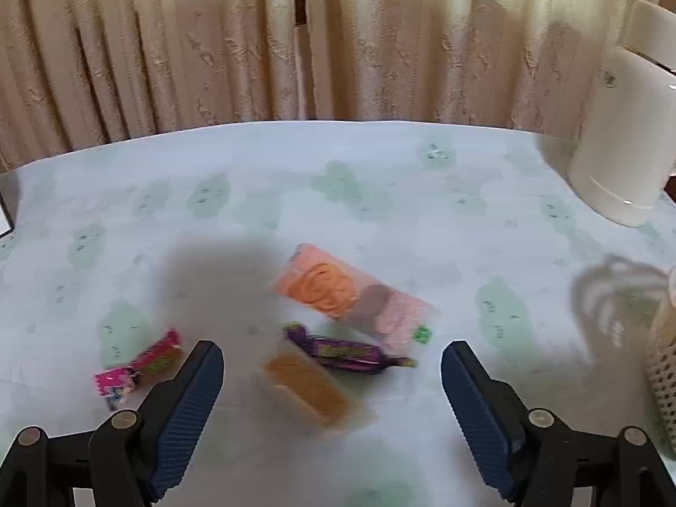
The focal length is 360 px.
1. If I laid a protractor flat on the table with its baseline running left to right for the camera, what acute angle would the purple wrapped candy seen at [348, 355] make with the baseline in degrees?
~21 degrees
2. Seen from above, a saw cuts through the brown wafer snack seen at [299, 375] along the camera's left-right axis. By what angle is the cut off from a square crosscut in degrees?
~51 degrees
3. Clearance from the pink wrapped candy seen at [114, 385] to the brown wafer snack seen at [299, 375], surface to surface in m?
~0.058 metres
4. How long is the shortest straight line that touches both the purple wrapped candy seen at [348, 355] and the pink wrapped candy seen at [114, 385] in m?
~0.069 metres
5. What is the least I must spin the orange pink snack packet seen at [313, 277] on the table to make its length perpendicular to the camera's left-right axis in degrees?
~57 degrees
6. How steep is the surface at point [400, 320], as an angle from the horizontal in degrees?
~10 degrees
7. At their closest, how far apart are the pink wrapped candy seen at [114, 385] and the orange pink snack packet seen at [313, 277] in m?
~0.075 metres
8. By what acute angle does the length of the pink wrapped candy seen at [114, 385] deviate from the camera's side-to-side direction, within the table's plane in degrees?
~42 degrees
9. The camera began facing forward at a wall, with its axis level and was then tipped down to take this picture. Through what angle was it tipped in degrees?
~47 degrees
